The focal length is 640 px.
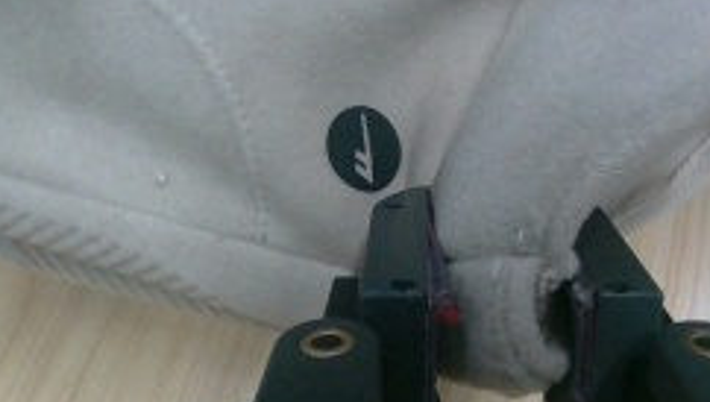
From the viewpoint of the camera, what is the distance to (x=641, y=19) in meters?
0.093

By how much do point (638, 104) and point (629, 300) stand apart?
3.2 cm

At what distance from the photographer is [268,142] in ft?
0.368

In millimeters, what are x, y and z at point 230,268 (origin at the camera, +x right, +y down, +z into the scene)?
(-21, 12, 112)

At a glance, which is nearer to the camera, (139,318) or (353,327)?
(353,327)

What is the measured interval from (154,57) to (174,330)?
0.368 feet

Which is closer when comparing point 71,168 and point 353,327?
point 353,327

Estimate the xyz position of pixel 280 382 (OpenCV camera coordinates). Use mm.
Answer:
(-7, 19, 66)

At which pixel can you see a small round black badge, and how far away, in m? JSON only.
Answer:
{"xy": [365, 148], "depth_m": 0.114}

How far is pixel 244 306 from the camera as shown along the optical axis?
0.370 feet

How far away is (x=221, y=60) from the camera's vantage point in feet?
0.359

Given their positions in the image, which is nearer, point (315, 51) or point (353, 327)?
point (353, 327)

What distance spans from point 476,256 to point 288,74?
44 mm

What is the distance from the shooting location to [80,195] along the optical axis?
116mm

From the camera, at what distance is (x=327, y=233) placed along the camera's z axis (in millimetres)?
116

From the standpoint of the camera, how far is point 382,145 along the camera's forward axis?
0.114 metres

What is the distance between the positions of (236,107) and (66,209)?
0.034 m

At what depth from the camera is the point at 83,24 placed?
0.372ft
